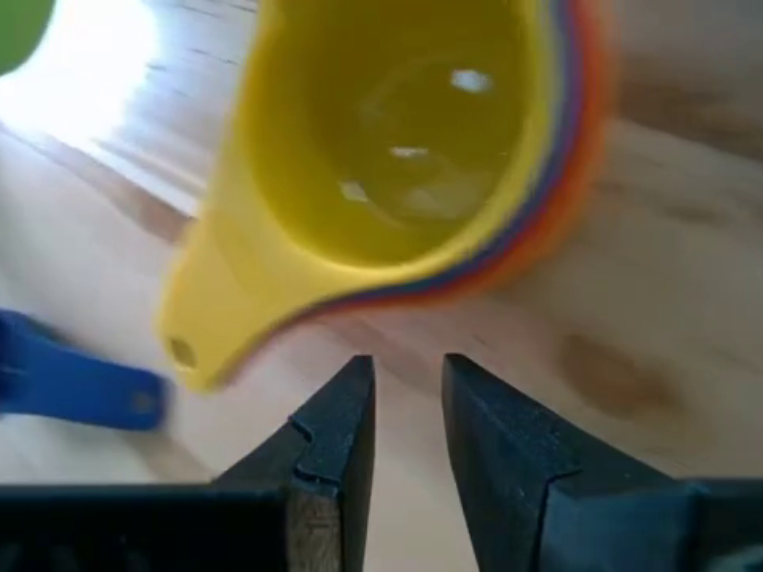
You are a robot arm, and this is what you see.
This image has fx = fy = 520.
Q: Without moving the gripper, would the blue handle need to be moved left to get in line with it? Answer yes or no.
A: No
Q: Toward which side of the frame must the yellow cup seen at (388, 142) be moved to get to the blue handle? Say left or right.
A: Left
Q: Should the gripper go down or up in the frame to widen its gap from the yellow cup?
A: Down
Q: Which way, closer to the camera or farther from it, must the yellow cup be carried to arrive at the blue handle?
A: Farther
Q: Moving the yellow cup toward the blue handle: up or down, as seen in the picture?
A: Down
